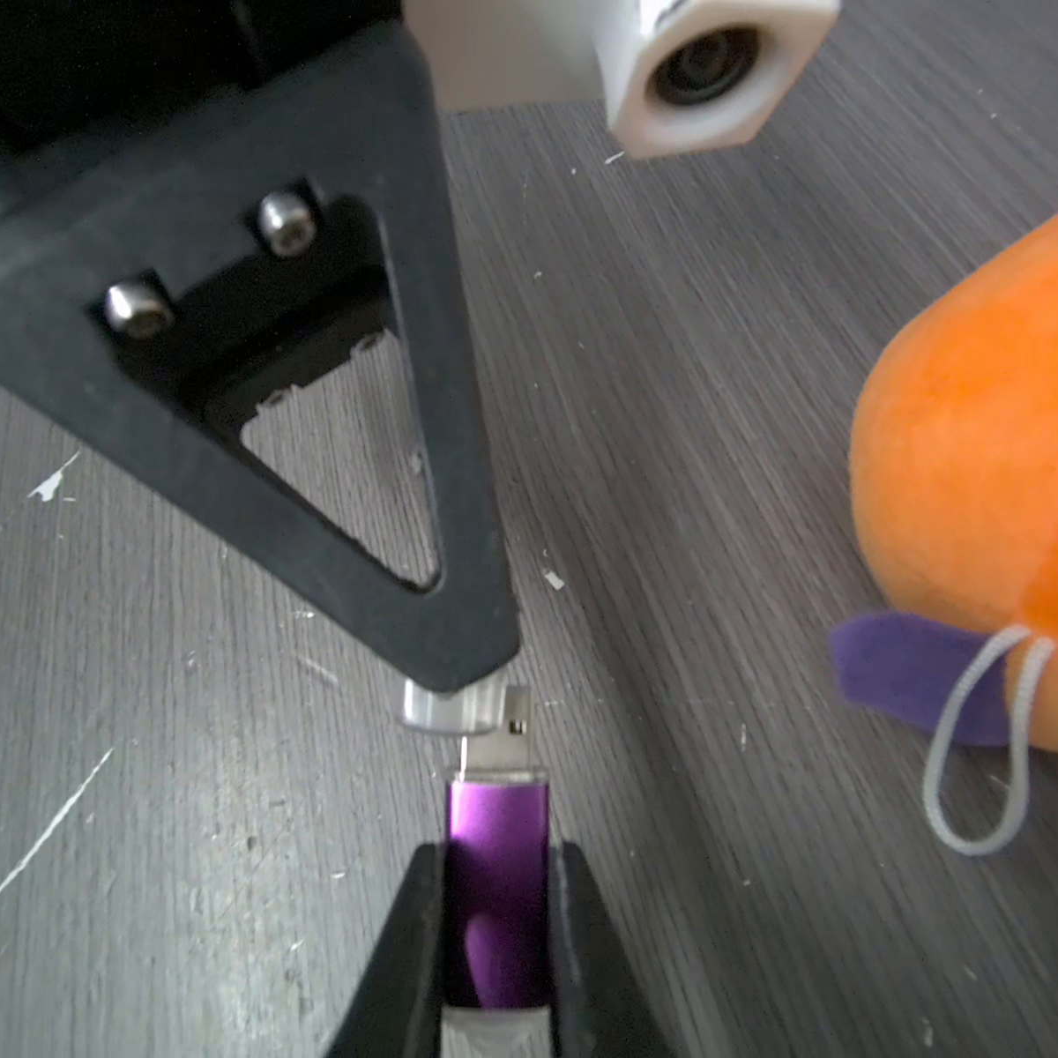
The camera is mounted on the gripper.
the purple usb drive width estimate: 15 mm
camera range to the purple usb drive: 92 mm
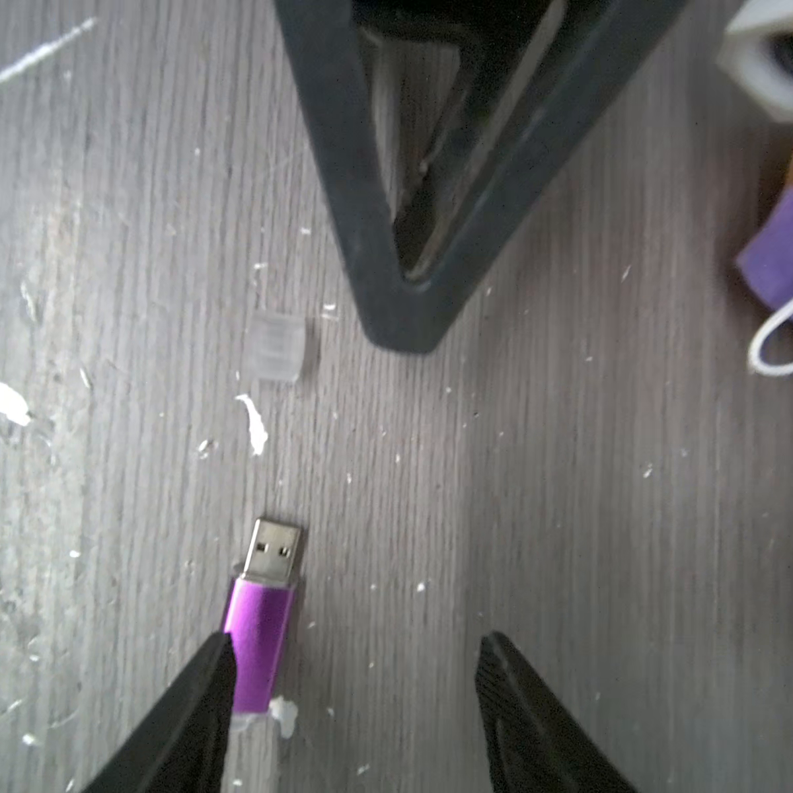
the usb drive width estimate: 16 mm
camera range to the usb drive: 114 mm
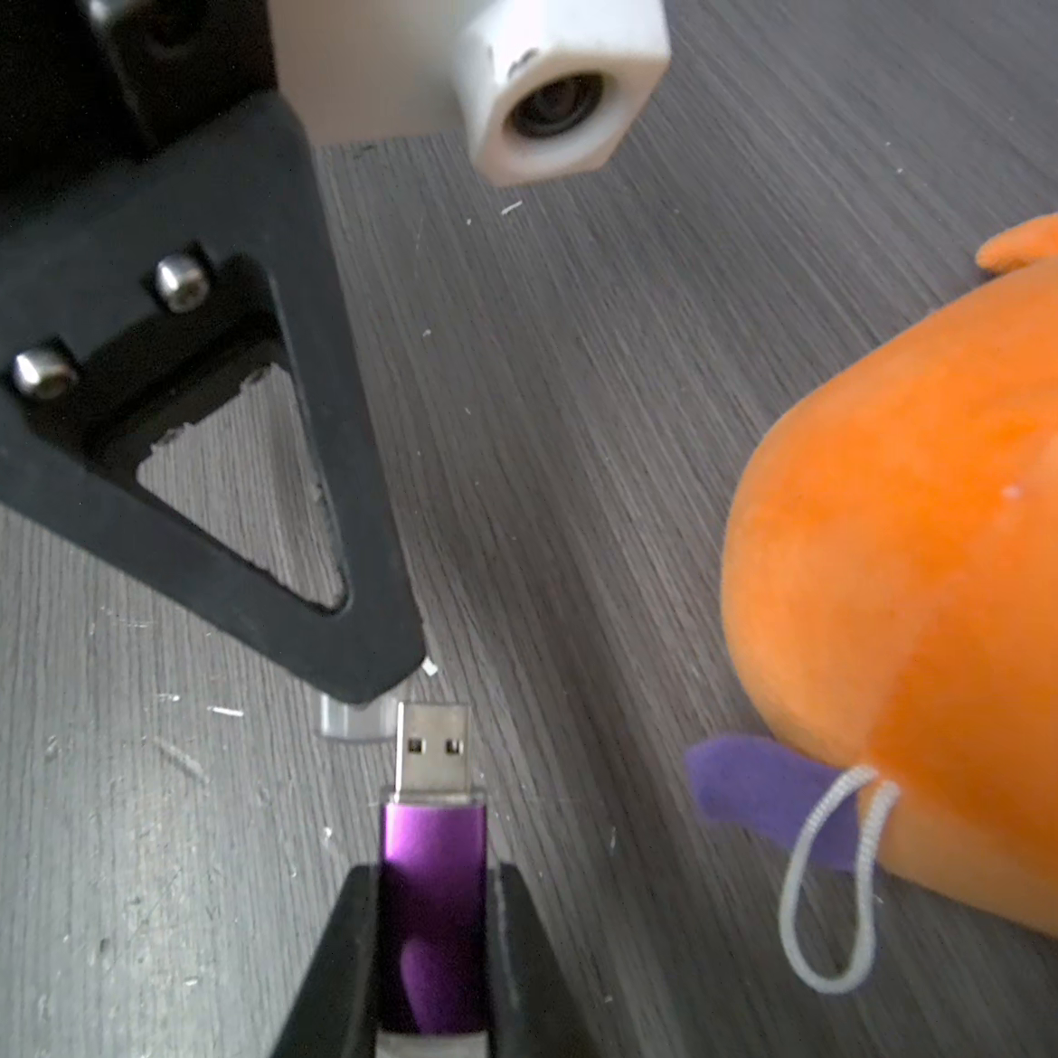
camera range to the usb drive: 92 mm
